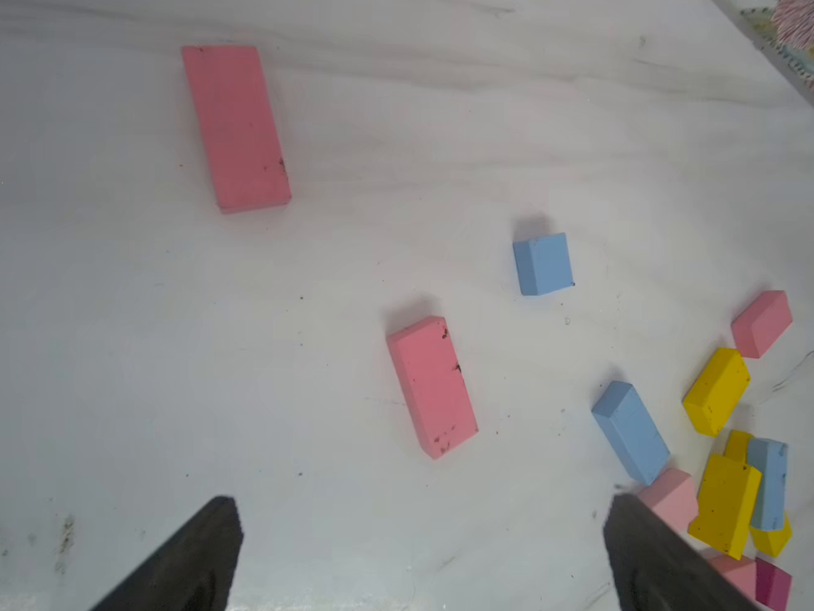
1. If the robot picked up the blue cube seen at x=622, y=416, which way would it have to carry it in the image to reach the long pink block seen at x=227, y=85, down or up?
up
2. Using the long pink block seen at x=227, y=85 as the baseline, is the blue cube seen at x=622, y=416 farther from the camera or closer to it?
farther
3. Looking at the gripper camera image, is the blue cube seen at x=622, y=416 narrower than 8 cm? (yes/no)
yes
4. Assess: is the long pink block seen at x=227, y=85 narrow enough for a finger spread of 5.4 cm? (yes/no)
yes
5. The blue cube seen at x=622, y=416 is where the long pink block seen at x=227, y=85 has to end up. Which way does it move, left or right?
right
